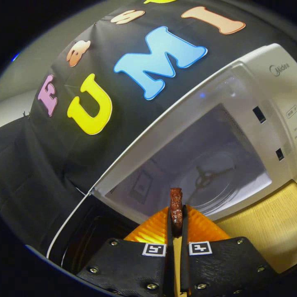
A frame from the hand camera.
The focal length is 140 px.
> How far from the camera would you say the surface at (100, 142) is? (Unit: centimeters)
69.4 cm
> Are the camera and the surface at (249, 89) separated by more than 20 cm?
nope
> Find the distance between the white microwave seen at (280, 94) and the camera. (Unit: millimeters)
68 mm
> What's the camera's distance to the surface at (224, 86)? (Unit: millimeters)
107 mm
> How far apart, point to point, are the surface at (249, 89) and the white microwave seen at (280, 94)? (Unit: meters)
0.035 m
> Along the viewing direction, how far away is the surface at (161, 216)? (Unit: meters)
0.108 m
